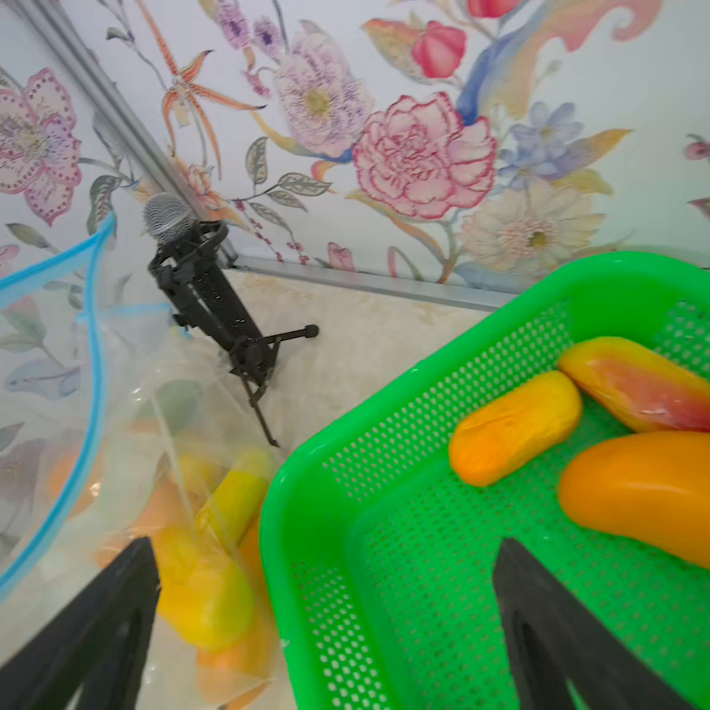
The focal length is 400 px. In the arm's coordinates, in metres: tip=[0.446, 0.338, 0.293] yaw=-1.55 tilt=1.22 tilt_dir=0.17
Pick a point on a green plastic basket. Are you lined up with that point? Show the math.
Green plastic basket: pixel (382, 538)
Spot straight below the gripper: (479, 668)
Offset right in the image: about -0.063 m
Offset up in the image: about 0.088 m
Image right, in the arm's axes = (cos(yaw), sin(yaw)) = (cos(-1.55), sin(-1.55)) = (0.021, -1.000)
Image up, in the arm's axes = (-sin(yaw), cos(yaw)) = (1.000, 0.021)
Move = offset right * image right + offset up * image up = -0.063 * (0.021, -1.000) + 0.088 * (1.000, 0.021) = (0.087, 0.065) m
Target = tip + move = (0.446, 0.338) + (0.087, 0.065) = (0.533, 0.403) m
Distance to move = sqrt(0.087^2 + 0.065^2) = 0.109 m
Lined up (within 0.02 m)? 0.109 >= 0.02, so no
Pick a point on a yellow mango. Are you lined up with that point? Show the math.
Yellow mango: pixel (532, 418)
Spot straight below the gripper: (479, 668)
Offset right in the image: about 0.081 m
Offset up in the image: about 0.141 m
Image right, in the arm's axes = (cos(yaw), sin(yaw)) = (cos(-1.55), sin(-1.55)) = (0.021, -1.000)
Image up, in the arm's axes = (-sin(yaw), cos(yaw)) = (1.000, 0.021)
Move = offset right * image right + offset up * image up = 0.081 * (0.021, -1.000) + 0.141 * (1.000, 0.021) = (0.143, -0.078) m
Target = tip + move = (0.446, 0.338) + (0.143, -0.078) = (0.589, 0.260) m
Distance to move = sqrt(0.143^2 + (-0.078)^2) = 0.163 m
Lined up (within 0.02 m)? 0.163 >= 0.02, so no
